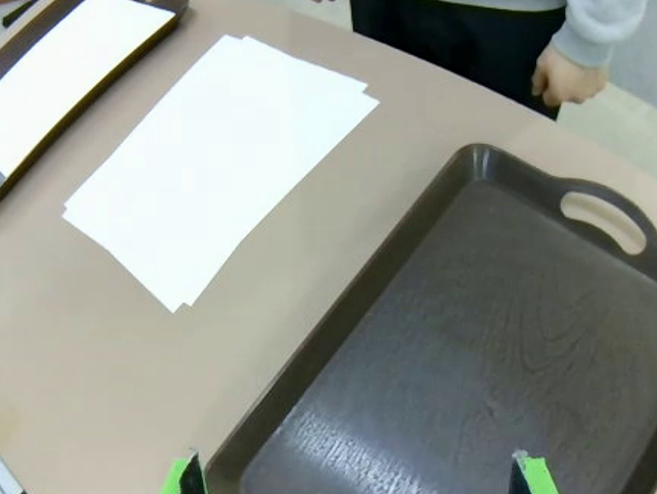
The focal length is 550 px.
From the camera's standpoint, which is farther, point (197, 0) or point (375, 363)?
point (197, 0)

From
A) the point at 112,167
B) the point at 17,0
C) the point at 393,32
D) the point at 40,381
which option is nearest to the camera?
the point at 40,381

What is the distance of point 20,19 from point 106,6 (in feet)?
0.728

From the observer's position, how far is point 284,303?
0.471 meters

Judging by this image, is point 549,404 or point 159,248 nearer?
point 549,404

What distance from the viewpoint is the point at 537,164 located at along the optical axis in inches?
19.55

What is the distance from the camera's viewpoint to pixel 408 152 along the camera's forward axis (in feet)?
1.726

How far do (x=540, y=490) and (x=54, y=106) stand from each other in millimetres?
724

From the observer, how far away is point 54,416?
1.501 feet

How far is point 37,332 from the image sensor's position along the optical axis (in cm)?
50.3

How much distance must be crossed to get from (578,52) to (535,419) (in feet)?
1.418

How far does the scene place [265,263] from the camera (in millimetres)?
493

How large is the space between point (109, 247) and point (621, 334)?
0.487 meters

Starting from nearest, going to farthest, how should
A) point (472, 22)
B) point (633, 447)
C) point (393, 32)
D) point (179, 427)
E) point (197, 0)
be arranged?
point (633, 447) → point (179, 427) → point (472, 22) → point (197, 0) → point (393, 32)

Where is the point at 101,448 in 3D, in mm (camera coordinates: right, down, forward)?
(-203, 173, 436)

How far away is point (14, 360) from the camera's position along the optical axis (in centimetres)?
49.4

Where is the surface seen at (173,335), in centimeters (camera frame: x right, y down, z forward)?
(-13.9, 7.7, 47.5)

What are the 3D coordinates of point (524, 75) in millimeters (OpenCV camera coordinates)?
(278, -253, 737)

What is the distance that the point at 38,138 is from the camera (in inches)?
24.80

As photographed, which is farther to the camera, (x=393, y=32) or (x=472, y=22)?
(x=393, y=32)

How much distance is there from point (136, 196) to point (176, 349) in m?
0.182

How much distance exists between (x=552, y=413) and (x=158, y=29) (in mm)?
619

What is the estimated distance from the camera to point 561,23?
642 millimetres
